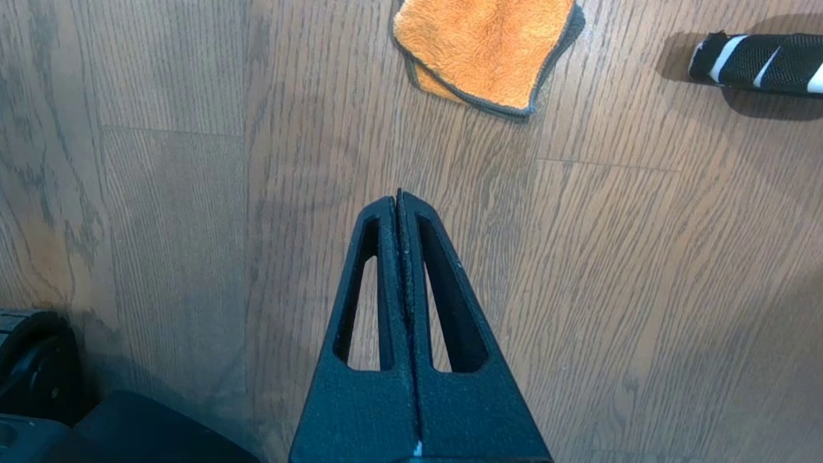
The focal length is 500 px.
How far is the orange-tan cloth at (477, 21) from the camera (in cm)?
39.3
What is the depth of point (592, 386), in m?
0.52
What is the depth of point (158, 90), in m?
0.43
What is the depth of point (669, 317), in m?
0.48
